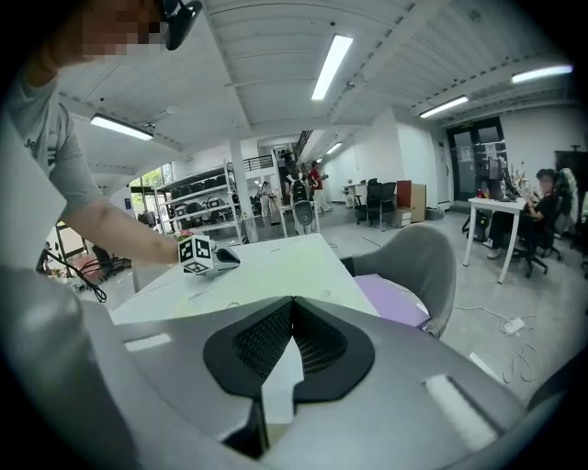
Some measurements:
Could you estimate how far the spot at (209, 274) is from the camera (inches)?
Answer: 17 in, roughly.
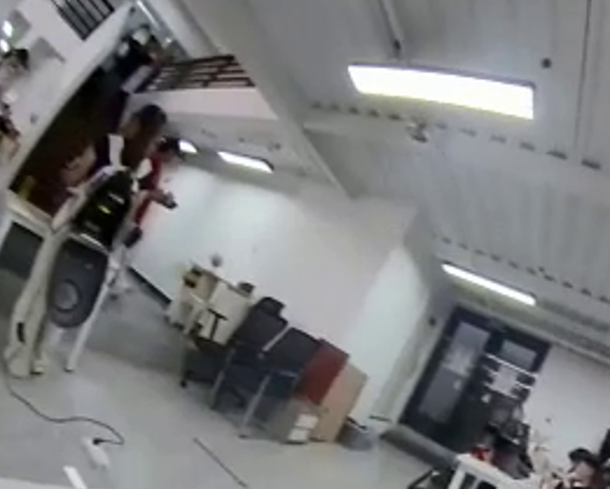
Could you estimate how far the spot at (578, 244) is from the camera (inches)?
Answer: 101 in, roughly.
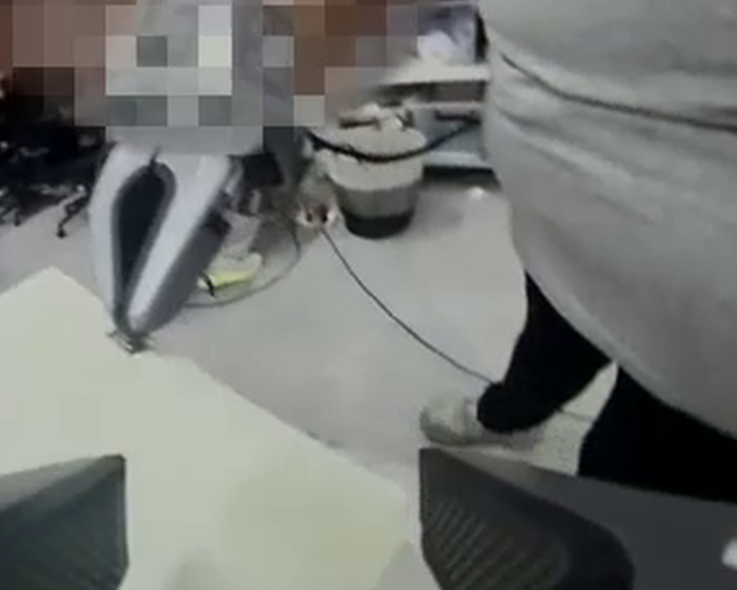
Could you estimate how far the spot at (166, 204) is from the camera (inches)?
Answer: 7 in, roughly.
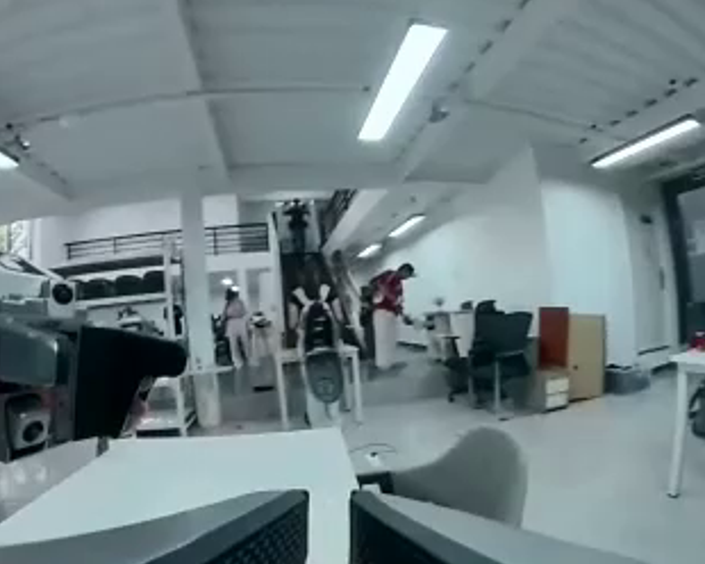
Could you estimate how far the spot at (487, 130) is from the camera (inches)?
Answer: 134 in, roughly.
